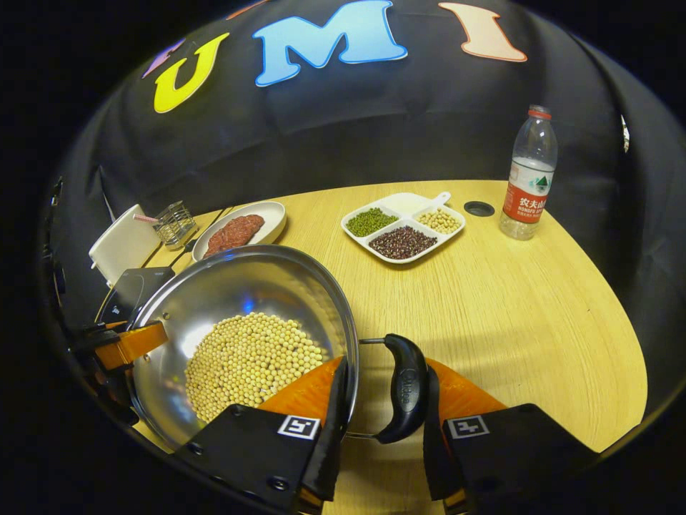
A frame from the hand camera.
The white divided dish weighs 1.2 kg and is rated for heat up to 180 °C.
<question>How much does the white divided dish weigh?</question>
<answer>The white divided dish weighs 1.2 kg.</answer>
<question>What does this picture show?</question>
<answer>A two-part gripper is by a metal pan of yellow beans on a wooden table, with a divided dish, a plate of reddish food and other items nearby.</answer>
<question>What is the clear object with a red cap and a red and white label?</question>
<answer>A plastic bottle</answer>
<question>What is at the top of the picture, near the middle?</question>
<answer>It is a large blue letter M.</answer>
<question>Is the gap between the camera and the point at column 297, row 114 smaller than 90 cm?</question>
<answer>Yes.</answer>
